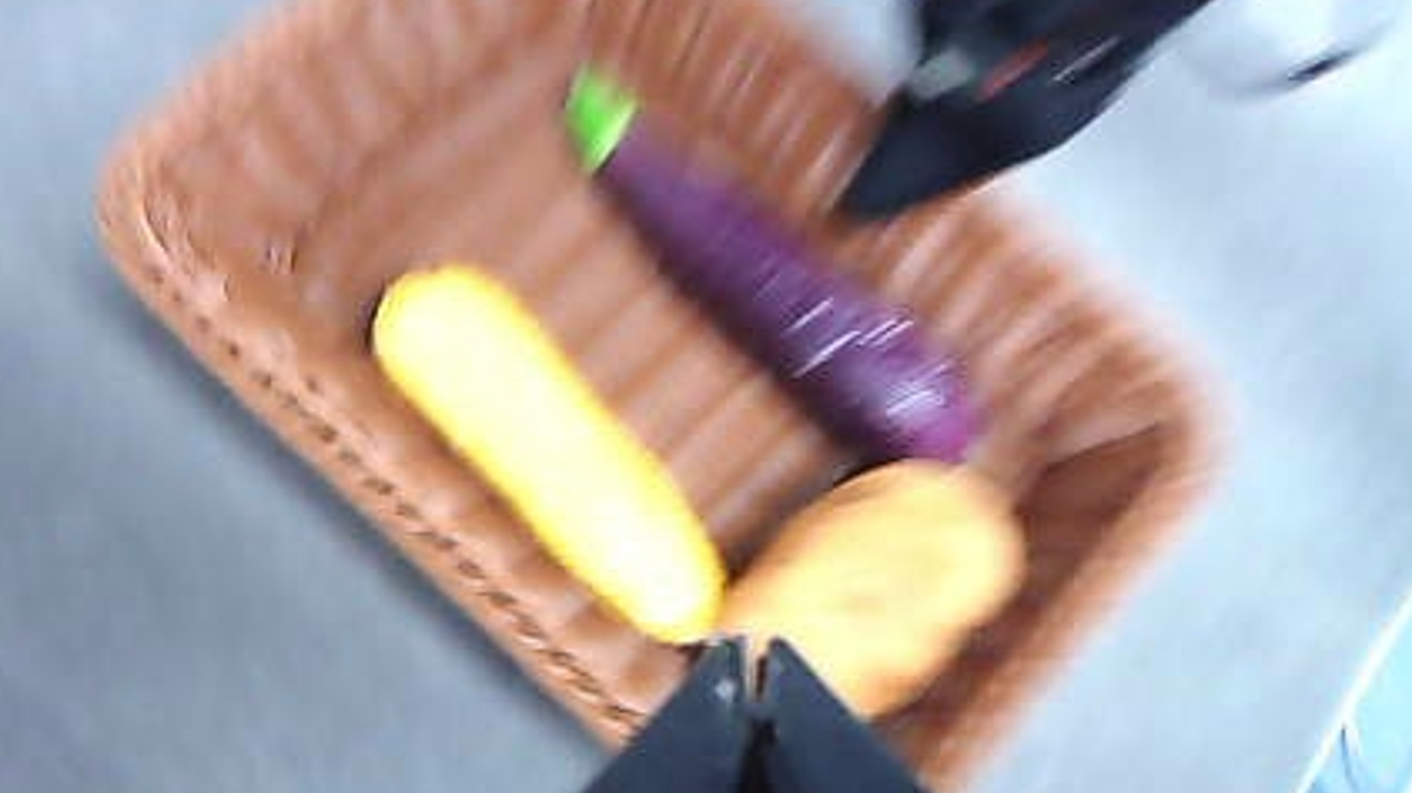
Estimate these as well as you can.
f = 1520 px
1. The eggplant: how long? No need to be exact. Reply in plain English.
That's around 219 millimeters.
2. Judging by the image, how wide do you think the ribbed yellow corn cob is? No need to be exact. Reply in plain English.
Something like 47 millimeters.
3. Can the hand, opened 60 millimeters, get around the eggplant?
yep
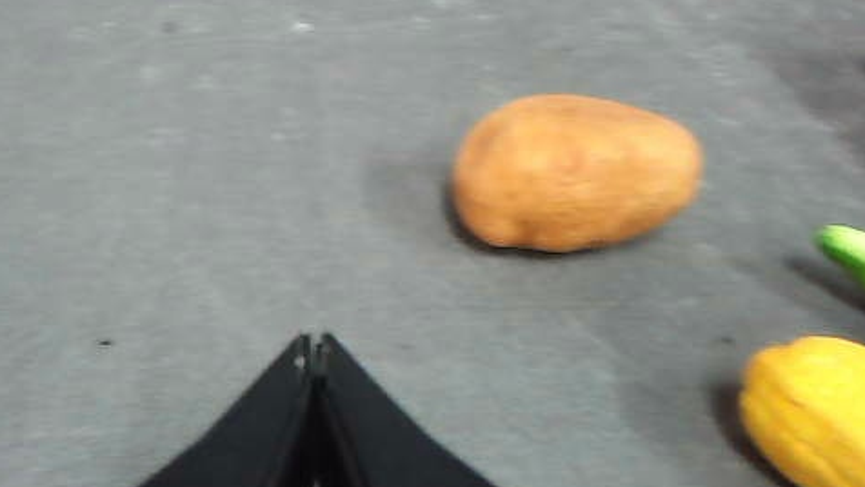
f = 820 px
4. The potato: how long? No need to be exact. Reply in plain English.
That's around 92 millimeters.
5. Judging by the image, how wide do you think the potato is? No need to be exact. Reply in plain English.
Something like 60 millimeters.
